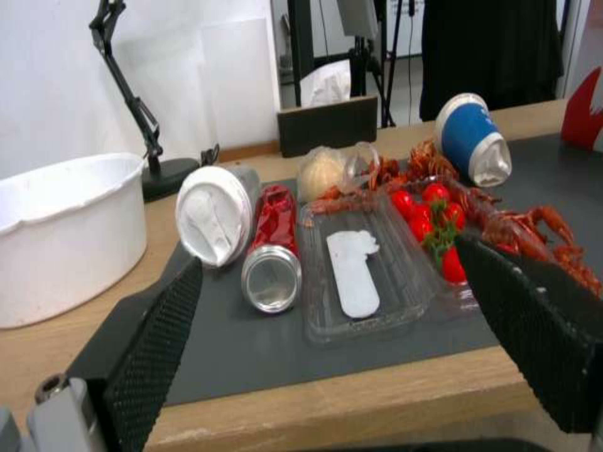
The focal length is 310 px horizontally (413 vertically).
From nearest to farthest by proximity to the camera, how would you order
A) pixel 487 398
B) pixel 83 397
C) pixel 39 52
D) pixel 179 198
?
pixel 83 397 < pixel 487 398 < pixel 179 198 < pixel 39 52

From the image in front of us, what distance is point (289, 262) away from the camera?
0.272 m

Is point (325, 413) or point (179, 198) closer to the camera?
point (325, 413)

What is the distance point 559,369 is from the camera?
0.074 meters

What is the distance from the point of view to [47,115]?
0.755 m

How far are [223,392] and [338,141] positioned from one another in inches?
22.37

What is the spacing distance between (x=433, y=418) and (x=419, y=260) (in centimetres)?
11.3

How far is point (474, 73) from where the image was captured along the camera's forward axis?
0.959 metres

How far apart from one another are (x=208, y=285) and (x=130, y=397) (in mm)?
277

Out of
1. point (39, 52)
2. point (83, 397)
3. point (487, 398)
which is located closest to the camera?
point (83, 397)

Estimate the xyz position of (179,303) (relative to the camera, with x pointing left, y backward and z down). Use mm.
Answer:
(40, -101, 18)

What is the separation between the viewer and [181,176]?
63.0cm

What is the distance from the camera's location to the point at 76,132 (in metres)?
0.772

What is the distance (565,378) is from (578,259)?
0.240 meters

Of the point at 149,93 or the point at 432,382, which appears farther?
the point at 149,93

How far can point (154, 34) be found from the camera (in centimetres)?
72.5

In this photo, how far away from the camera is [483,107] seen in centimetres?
48.9

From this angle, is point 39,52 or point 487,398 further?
point 39,52

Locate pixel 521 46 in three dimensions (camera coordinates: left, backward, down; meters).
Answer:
(-0.644, -0.891, -0.404)

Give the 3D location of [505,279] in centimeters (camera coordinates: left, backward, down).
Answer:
(-6.2, -9.2, 1.1)

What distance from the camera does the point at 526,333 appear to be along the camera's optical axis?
3.32 inches

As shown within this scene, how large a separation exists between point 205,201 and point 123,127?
58.2 cm

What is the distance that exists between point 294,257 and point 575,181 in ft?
1.311
